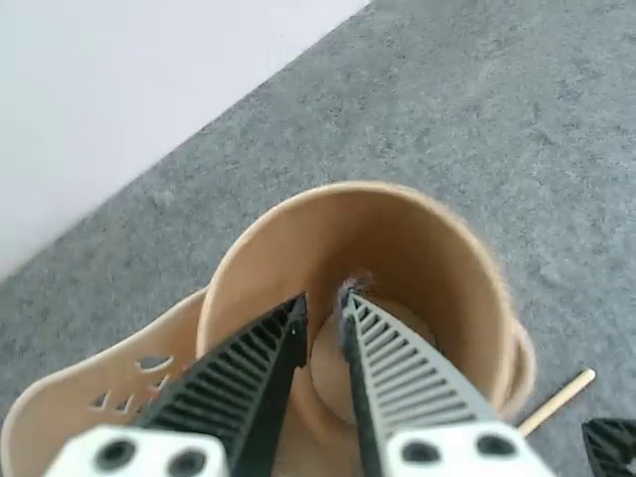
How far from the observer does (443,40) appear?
401mm

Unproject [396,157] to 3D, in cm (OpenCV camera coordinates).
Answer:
(6.1, -6.2, 35.2)

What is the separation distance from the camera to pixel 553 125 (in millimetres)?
337

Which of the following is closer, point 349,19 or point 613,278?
point 613,278

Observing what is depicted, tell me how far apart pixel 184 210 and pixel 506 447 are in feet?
1.09

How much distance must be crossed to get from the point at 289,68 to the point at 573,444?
36.6cm

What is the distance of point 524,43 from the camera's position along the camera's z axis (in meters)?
0.38

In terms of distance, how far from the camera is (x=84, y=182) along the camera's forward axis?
0.37m

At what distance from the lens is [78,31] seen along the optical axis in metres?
0.29

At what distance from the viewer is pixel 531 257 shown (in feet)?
0.96

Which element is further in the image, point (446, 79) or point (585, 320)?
point (446, 79)

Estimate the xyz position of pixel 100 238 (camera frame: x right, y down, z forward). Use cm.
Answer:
(-18.0, 0.1, 37.3)

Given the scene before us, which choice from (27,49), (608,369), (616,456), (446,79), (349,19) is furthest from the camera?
(349,19)

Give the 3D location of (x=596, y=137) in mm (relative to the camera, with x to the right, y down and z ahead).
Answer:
(201, -72, 325)

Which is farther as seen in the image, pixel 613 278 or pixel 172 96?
pixel 172 96

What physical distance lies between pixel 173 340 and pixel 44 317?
236 mm

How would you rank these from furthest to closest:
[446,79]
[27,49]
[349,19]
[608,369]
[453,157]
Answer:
1. [349,19]
2. [446,79]
3. [453,157]
4. [27,49]
5. [608,369]

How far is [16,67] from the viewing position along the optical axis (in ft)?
0.94

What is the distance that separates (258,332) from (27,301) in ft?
1.06

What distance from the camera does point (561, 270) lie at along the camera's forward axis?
28.5cm

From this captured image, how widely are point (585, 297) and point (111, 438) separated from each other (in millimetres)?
281

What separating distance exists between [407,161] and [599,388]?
0.19 m

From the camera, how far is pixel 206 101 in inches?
15.66
